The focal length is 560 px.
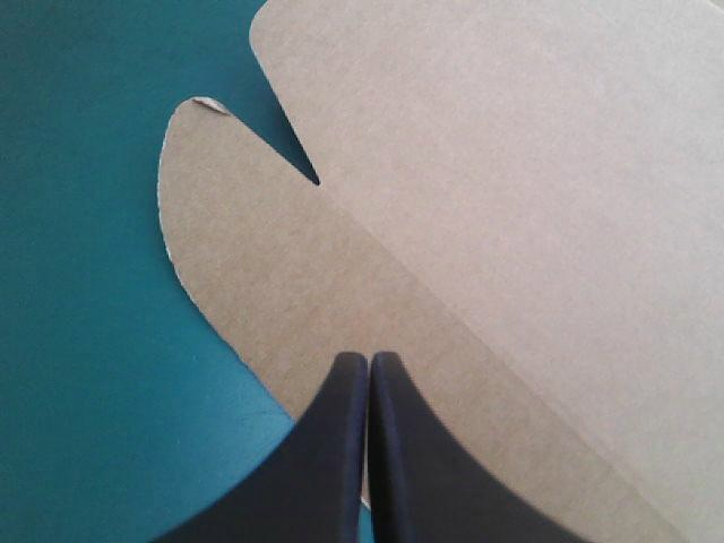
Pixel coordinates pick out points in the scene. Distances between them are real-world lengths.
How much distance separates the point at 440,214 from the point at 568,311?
0.080m

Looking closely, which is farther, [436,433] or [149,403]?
[149,403]

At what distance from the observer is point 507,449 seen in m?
0.259

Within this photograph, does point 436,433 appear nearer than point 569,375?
Yes

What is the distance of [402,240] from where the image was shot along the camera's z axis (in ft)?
0.974

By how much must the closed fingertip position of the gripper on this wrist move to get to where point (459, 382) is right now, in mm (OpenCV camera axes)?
(49, 38, 165)

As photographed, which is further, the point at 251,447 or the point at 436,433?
the point at 251,447

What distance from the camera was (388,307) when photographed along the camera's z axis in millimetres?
303

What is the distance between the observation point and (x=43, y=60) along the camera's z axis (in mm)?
365

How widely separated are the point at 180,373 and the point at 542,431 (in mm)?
185

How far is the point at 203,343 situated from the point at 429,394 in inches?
4.88

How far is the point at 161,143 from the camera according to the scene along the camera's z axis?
0.344 metres

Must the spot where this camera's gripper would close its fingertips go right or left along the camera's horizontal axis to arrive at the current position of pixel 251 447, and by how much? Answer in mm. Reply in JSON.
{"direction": "left", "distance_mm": 57}

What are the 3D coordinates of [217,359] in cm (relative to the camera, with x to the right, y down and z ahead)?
(-7.7, 6.1, 30.1)

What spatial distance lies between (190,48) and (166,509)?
27.3 centimetres

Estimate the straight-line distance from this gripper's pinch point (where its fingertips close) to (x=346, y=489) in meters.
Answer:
0.052

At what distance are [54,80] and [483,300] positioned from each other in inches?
11.81

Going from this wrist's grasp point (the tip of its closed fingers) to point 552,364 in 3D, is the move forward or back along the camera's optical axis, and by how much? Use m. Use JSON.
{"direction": "forward", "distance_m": 0.146}

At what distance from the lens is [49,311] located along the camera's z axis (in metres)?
0.313

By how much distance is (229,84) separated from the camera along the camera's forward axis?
1.167 ft

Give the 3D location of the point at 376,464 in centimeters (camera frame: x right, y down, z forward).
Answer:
(0.3, 3.7, 9.4)

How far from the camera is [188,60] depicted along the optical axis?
14.25 inches

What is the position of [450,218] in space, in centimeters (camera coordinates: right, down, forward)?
(4.8, -1.4, 29.6)

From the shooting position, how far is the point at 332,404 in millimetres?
94

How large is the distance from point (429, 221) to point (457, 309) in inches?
1.92
